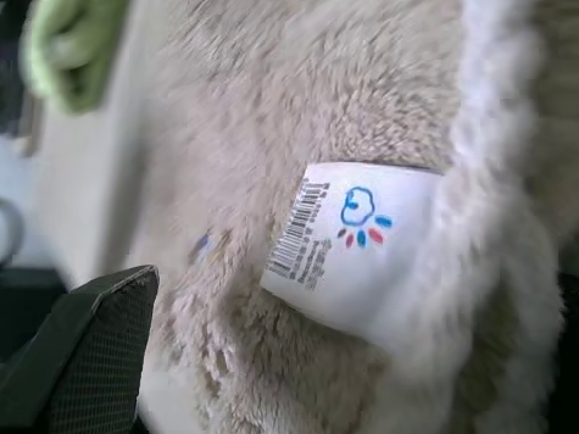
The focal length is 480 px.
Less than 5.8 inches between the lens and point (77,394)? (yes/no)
Yes.

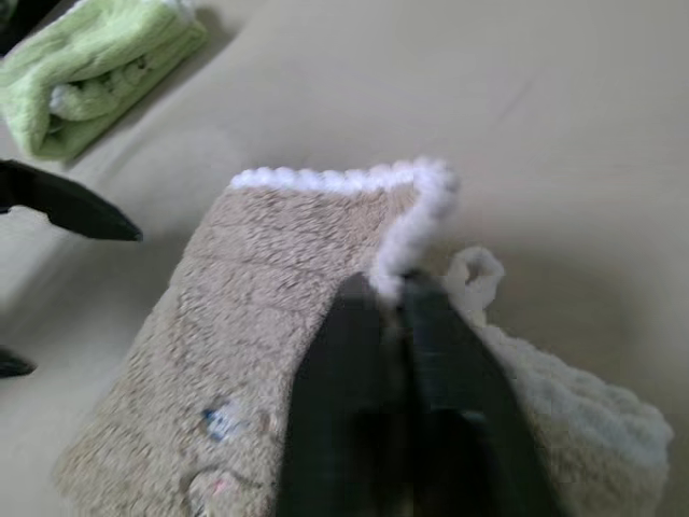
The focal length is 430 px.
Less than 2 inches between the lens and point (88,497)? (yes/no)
No.

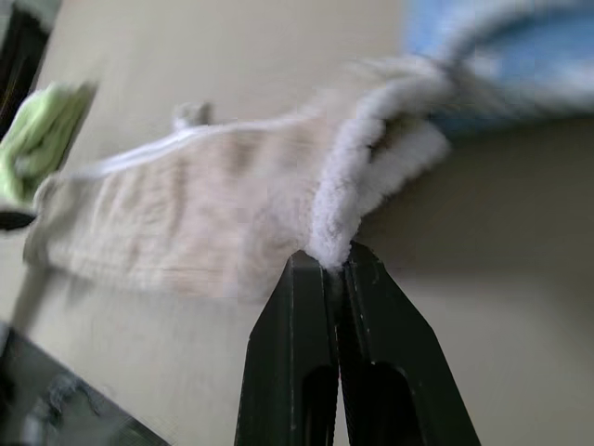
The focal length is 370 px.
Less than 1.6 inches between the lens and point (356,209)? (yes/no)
No.

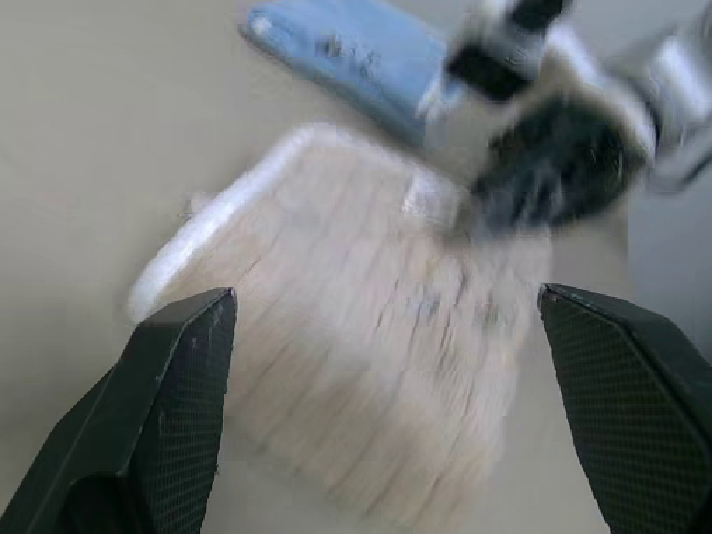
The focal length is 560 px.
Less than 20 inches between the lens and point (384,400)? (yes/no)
Yes.

